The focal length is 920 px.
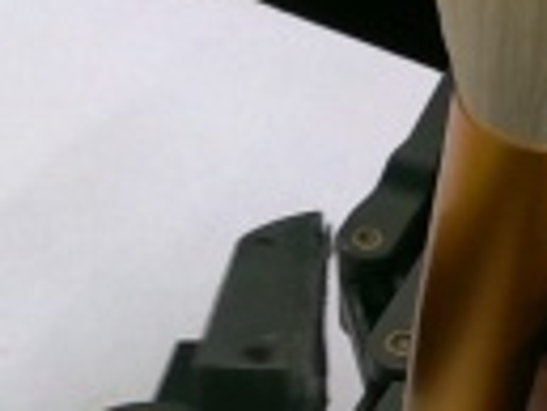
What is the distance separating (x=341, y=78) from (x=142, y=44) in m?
0.10

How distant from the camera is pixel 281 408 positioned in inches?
3.13

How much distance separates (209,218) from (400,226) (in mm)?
219

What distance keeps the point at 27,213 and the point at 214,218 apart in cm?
7.1

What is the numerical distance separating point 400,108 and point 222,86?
95mm

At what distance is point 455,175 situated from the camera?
9.0cm

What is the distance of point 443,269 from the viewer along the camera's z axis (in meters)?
0.09

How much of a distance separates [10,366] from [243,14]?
0.957 feet

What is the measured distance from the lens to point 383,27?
37.53 inches

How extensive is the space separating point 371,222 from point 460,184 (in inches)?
2.75

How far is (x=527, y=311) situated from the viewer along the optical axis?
0.09 metres

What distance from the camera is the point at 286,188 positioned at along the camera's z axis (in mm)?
400

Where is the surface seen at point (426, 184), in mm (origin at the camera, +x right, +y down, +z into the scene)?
(28, -4, 165)

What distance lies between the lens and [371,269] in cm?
15.1

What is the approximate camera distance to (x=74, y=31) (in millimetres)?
464

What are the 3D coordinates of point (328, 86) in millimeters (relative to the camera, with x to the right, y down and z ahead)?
(30, -61, 485)

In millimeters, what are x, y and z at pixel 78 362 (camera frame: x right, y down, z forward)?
(-61, 50, 294)

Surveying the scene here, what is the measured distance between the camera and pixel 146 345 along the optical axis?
1.009 feet
